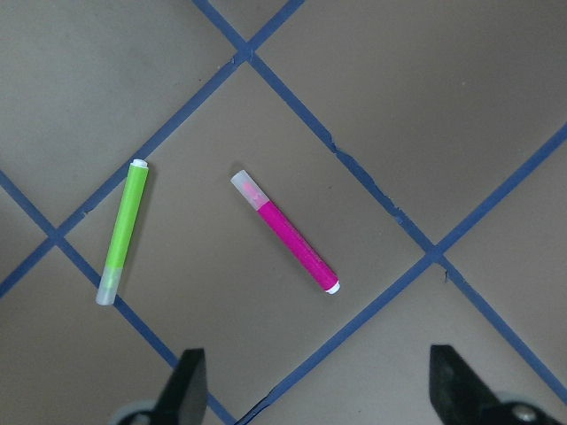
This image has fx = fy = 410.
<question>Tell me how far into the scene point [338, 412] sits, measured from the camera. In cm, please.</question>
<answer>Depth: 37.1 centimetres.</answer>
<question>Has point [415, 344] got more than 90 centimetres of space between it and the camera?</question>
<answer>no</answer>
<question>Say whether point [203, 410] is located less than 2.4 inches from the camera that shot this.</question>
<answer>no</answer>
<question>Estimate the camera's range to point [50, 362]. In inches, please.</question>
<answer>Somewhere near 15.1 inches.</answer>
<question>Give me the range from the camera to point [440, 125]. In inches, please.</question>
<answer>Looks like 13.8 inches.</answer>
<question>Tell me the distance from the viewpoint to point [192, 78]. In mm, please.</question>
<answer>360 millimetres.</answer>
